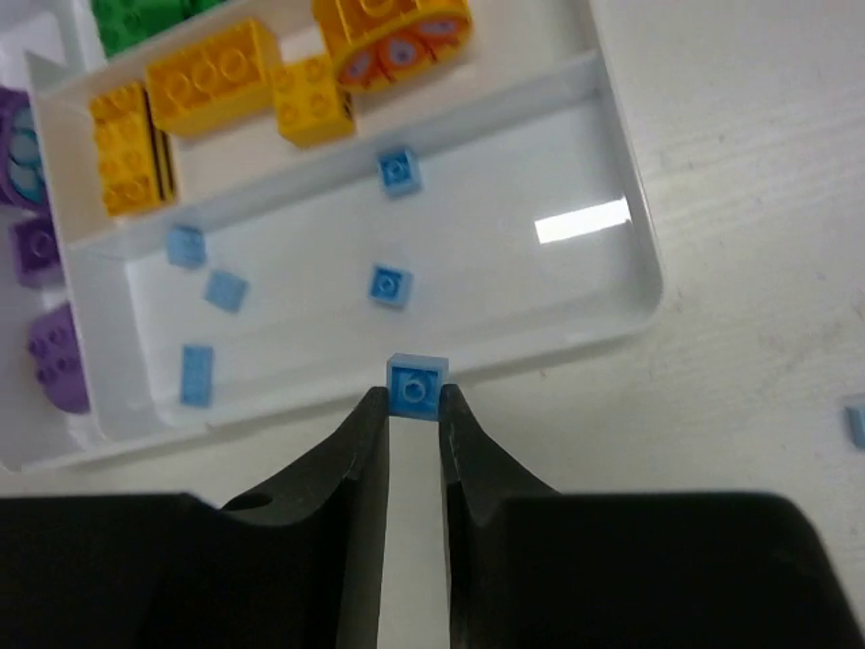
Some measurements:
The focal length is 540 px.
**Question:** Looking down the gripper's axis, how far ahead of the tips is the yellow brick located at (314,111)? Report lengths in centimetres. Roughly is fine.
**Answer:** 14

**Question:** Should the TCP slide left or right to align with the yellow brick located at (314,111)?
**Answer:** left

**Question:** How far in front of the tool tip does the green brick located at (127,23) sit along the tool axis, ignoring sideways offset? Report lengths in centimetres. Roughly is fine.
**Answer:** 21

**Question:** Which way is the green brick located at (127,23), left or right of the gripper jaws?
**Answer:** left

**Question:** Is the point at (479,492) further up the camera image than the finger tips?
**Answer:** no

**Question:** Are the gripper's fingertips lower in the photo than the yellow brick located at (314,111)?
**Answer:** yes

